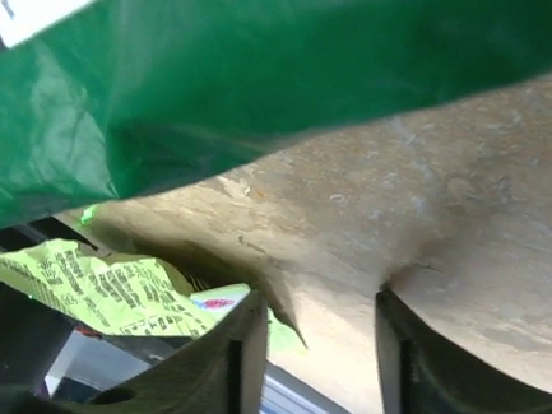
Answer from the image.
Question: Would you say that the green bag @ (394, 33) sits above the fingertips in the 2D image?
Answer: Yes.

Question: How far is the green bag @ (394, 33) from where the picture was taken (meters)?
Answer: Roughly 0.066 m.

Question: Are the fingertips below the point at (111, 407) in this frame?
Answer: No.

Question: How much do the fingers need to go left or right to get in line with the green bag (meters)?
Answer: 0.010 m to the right.

